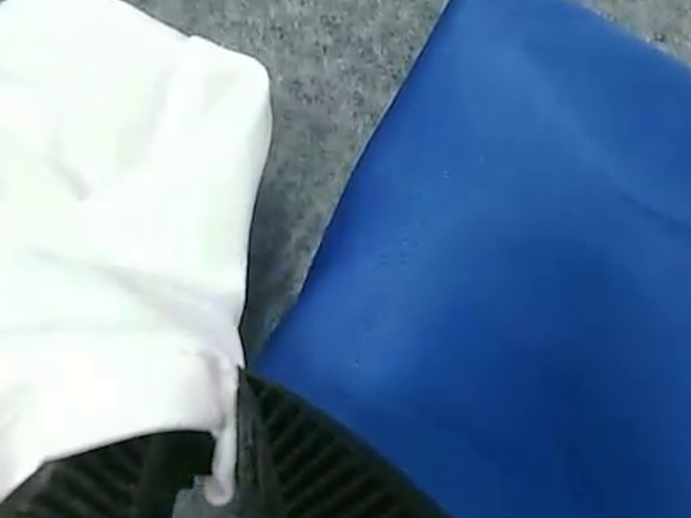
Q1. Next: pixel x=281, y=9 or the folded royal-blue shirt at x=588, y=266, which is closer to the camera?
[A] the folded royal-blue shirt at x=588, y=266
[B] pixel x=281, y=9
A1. [A]

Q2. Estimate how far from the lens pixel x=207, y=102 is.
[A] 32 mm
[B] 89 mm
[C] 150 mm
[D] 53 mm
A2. [C]

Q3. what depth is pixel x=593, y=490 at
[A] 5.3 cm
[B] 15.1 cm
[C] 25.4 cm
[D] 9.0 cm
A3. [B]

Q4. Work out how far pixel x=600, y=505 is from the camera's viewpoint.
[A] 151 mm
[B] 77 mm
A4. [A]

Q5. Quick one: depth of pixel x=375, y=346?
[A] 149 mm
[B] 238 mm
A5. [A]

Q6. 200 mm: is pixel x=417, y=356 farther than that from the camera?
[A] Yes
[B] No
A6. [B]

